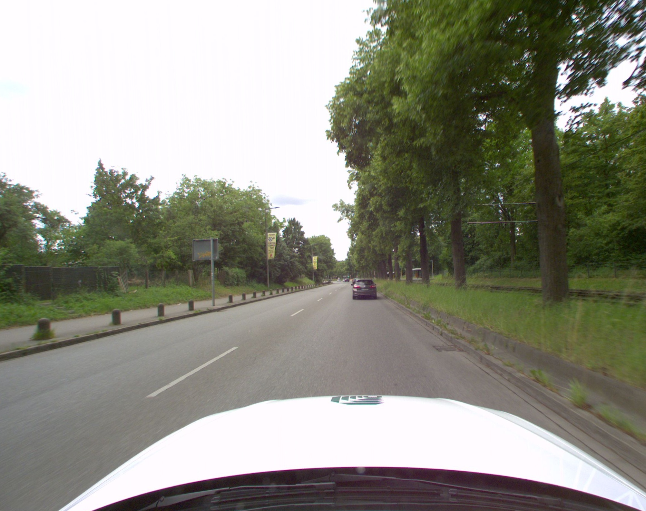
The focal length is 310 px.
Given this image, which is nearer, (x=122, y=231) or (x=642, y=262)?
(x=642, y=262)

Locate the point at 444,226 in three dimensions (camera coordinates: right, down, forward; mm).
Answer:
(7198, -1674, 17877)

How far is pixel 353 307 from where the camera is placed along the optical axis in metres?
15.8

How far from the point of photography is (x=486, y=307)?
7370 mm

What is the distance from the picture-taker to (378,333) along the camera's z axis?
8341 mm

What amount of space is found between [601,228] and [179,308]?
30.0 m

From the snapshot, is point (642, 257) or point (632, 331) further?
point (642, 257)

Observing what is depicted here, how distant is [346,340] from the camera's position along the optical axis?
7424 millimetres

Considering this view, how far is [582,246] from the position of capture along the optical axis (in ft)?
78.6

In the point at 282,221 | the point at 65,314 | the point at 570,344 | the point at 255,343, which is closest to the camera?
the point at 570,344

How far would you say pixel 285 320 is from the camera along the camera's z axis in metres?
11.4

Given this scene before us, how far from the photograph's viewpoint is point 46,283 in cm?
1472

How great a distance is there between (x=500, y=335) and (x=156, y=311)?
15.8 m

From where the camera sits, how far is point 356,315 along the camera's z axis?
1234cm

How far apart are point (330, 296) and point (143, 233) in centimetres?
1563

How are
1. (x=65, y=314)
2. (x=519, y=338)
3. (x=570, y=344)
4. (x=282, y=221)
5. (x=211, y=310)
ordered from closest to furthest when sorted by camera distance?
(x=570, y=344) → (x=519, y=338) → (x=65, y=314) → (x=211, y=310) → (x=282, y=221)

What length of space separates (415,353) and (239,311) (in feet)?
38.2

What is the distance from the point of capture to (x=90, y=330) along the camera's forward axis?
10.4 metres

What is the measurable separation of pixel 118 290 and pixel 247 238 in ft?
72.9

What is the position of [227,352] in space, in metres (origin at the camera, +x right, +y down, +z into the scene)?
(-1.95, 2.00, 6.62)

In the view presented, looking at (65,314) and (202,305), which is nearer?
(65,314)

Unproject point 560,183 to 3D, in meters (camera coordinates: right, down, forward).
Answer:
(5.76, -1.71, 7.17)

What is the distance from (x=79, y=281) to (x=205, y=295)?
9.54 meters
